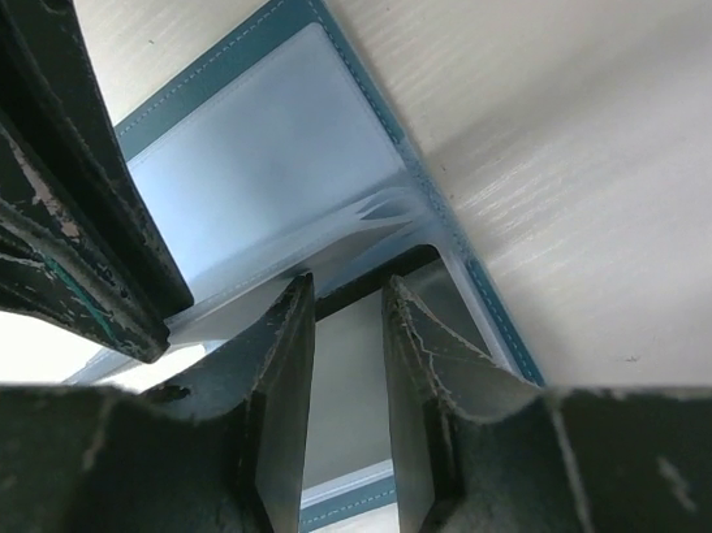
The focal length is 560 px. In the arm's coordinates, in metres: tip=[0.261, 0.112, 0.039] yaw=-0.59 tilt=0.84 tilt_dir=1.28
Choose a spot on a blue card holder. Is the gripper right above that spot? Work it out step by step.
Blue card holder: pixel (288, 189)
Spot straight below the gripper: (372, 270)
Error right in the picture ≈ -0.028 m
Error up in the picture ≈ 0.025 m
Picture right, in the arm's axes = (cos(yaw), sin(yaw)) = (cos(-0.59), sin(-0.59)) = (0.831, -0.556)
Picture up, in the arm's axes = (-sin(yaw), cos(yaw)) = (0.556, 0.831)
Move = error right × picture right + error up × picture up = -0.028 × (0.831, -0.556) + 0.025 × (0.556, 0.831) = (-0.009, 0.036) m
Goal = tip + move = (0.261, 0.112) + (-0.009, 0.036) = (0.252, 0.148) m
Length of the move = √((-0.009)² + 0.036²) = 0.037 m
Lined up (within 0.02 m)? 0.037 ≥ 0.02, so no
